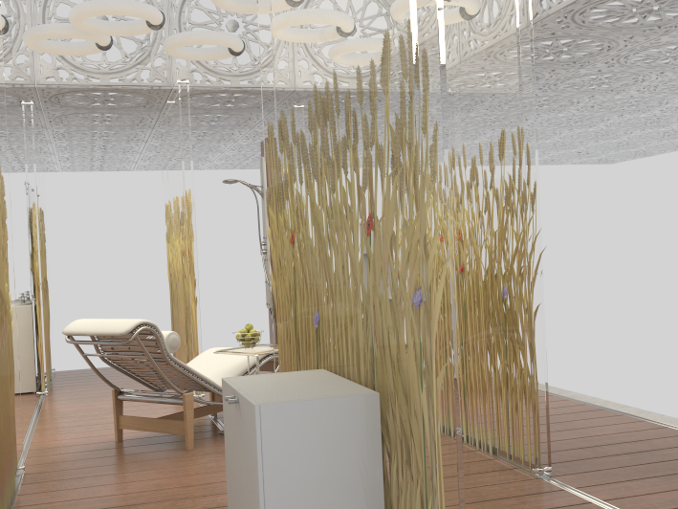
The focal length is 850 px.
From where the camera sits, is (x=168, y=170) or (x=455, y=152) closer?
(x=455, y=152)

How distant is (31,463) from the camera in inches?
193

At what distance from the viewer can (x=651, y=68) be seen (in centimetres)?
822

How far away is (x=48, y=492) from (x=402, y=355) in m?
2.76

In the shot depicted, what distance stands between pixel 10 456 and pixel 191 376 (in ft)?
4.40

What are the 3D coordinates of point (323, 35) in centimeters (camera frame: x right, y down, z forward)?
(-5, -72, 280)

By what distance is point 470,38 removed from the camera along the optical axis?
15.0 feet

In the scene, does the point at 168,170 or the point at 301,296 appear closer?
the point at 301,296

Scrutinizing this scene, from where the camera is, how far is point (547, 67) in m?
7.96

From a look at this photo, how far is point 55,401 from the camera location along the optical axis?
718 centimetres

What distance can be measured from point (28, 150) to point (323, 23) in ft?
18.6

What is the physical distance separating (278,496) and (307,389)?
34 centimetres

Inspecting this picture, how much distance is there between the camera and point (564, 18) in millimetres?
6276

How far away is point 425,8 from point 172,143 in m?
5.63

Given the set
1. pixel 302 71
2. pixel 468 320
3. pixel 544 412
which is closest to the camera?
pixel 302 71

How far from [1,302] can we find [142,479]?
1.20 meters

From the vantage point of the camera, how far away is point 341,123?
8.70ft

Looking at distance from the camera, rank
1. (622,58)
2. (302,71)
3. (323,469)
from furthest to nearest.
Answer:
1. (622,58)
2. (302,71)
3. (323,469)

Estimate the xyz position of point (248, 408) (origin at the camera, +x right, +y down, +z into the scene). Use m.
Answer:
(-0.26, 0.43, 2.39)

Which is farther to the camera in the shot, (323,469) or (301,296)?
(301,296)

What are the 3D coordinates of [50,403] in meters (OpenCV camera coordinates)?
(-2.41, 1.24, 7.09)

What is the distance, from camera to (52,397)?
7411mm

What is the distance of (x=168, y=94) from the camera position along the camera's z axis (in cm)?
842
